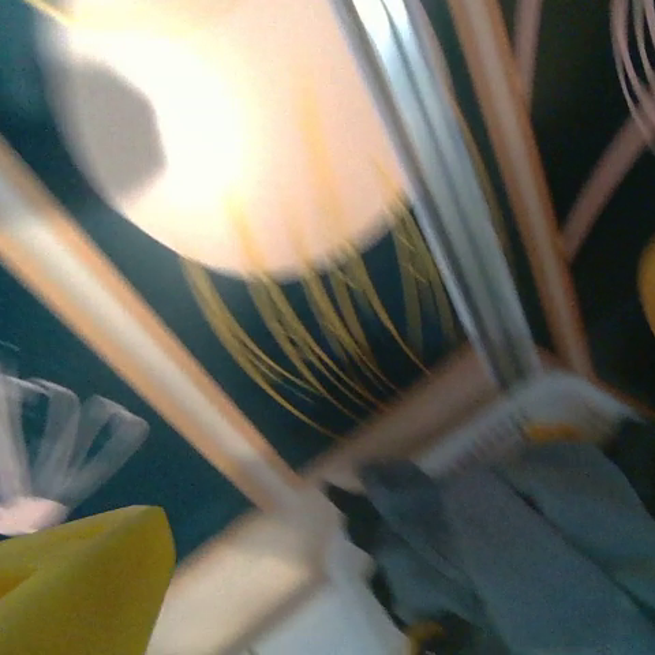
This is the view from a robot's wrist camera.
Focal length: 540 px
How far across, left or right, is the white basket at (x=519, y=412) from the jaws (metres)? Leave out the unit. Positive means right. 0.095
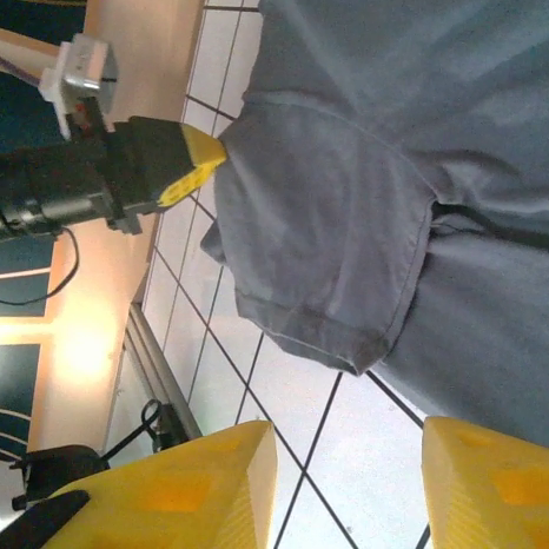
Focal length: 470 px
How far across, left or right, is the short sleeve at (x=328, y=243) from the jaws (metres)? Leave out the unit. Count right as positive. -0.010
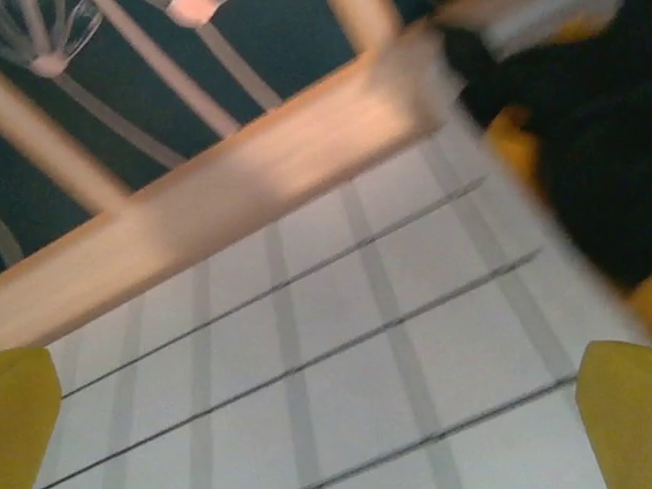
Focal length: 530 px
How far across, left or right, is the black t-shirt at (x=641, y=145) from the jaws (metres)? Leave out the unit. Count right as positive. 0.185
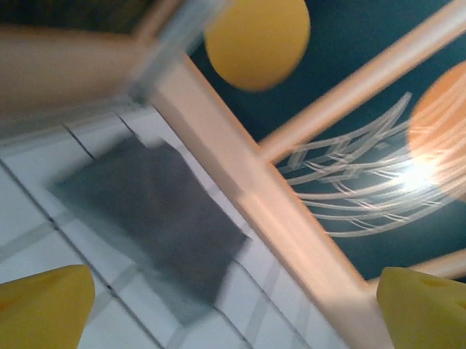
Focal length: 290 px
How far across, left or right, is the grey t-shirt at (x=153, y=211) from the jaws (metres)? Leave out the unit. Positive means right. -0.108
